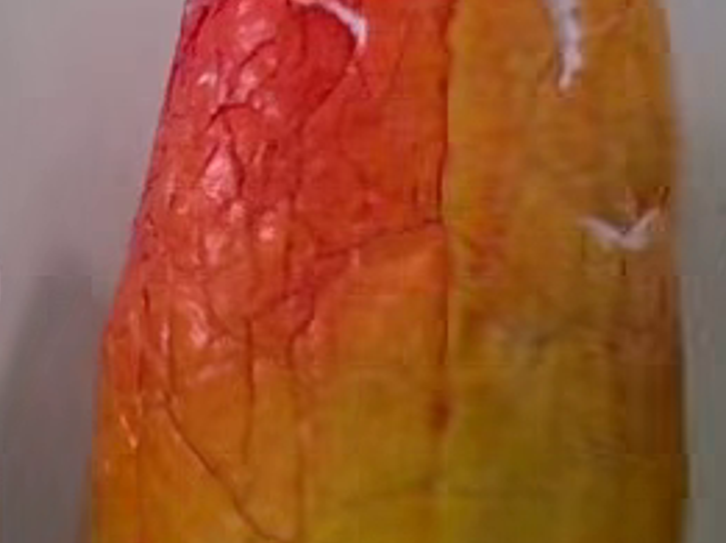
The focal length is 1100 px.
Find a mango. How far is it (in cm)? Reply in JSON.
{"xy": [396, 313], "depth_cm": 6.8}
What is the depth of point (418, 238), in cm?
7.0
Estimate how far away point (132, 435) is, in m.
0.074
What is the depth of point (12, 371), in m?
0.111
